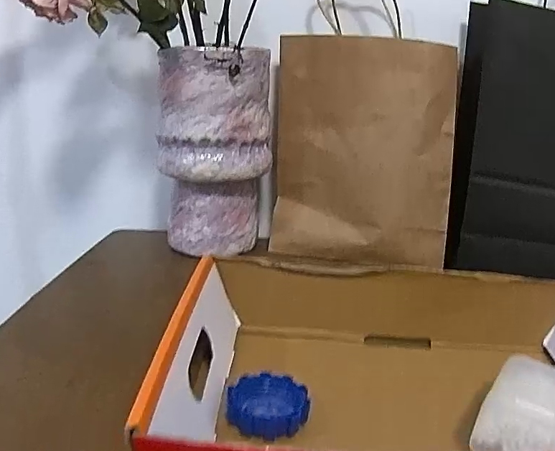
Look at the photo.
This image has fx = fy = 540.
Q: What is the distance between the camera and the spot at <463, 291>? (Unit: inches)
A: Roughly 17.2 in.
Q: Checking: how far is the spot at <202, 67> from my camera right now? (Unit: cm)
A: Roughly 54.9 cm.
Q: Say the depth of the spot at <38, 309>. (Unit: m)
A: Roughly 0.486 m.
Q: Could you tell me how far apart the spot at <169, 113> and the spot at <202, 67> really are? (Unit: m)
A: Roughly 0.065 m.
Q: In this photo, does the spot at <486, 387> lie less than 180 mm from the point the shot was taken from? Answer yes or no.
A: No.
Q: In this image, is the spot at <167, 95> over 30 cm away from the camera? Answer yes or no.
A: Yes.
